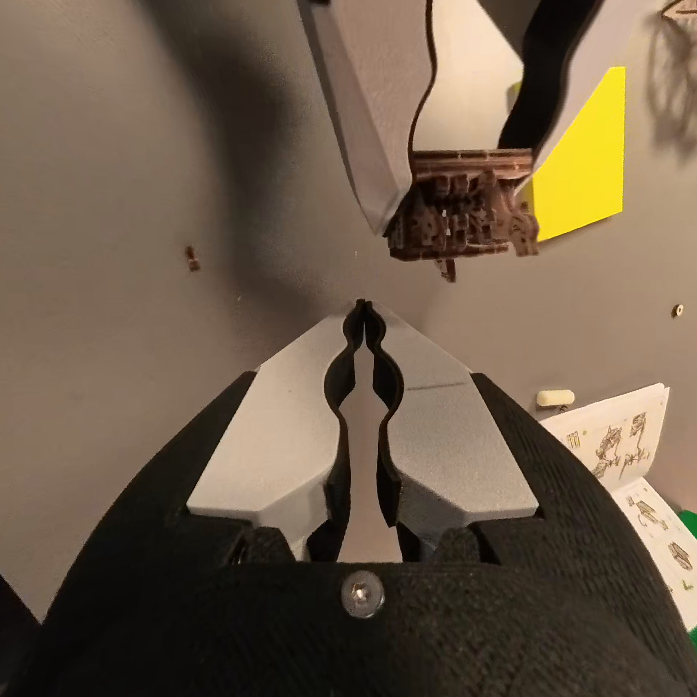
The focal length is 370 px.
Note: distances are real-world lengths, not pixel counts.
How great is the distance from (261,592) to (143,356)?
0.11 m

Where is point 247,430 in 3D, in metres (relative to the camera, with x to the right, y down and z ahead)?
(-0.022, 0.017, 0.082)

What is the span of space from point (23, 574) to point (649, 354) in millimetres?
386

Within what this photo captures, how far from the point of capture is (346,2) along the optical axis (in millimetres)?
60

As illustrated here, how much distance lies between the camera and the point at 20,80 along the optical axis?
10.4 cm

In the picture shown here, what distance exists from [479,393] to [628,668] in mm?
53

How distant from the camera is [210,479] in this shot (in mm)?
72

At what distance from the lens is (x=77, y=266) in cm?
12.0

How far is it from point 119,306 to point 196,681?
0.376 ft

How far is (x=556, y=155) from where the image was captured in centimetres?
18.4

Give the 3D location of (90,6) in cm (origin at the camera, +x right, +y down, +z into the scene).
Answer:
(-7.3, -9.8, 10.6)

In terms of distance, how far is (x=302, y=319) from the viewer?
0.511 feet

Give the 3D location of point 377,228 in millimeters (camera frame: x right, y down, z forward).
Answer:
(9, -37, 112)

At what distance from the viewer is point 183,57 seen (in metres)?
0.12

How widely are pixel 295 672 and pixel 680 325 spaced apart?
380 mm

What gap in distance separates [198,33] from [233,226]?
59 mm

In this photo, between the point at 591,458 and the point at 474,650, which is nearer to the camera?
the point at 474,650

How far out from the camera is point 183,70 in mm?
118

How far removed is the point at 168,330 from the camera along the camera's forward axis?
13.6 cm
